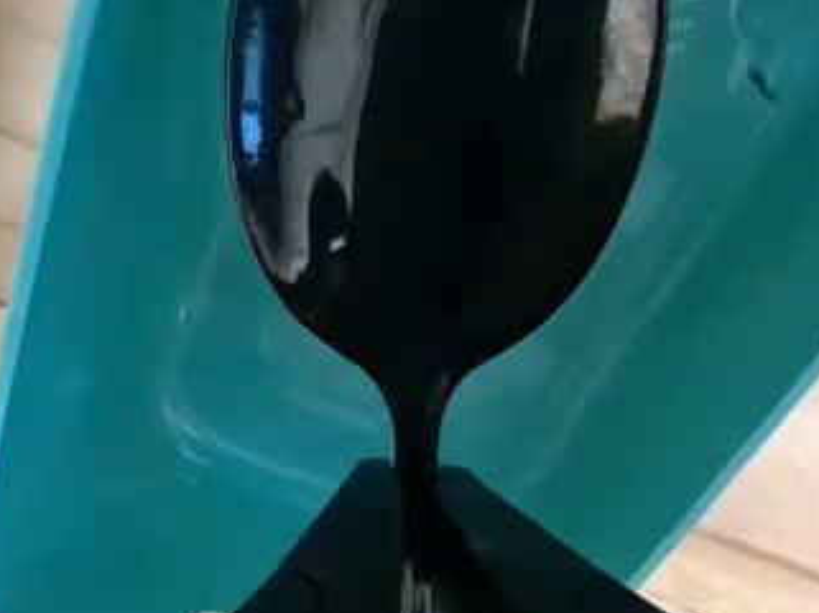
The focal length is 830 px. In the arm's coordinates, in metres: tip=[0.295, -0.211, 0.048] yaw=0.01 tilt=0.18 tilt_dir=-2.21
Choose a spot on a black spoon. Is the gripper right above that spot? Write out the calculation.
Black spoon: pixel (445, 139)
Going straight down, the gripper lands at: (428, 314)
Offset right in the image ≈ 0.000 m
Offset up in the image ≈ 0.048 m
Image right, in the arm's axes = (cos(yaw), sin(yaw)) = (cos(0.01), sin(0.01)) = (1.000, 0.010)
Image up, in the arm's axes = (-sin(yaw), cos(yaw)) = (-0.010, 1.000)
Move = offset right × image right + offset up × image up = 0.000 × (1.000, 0.010) + 0.048 × (-0.010, 1.000) = (0.000, 0.048) m
New position = tip + move = (0.295, -0.211) + (0.000, 0.048) = (0.295, -0.163) m
Length of the move = √(0.000² + 0.048²) = 0.048 m
Lined up (within 0.02 m)? 0.048 ≥ 0.02, so no
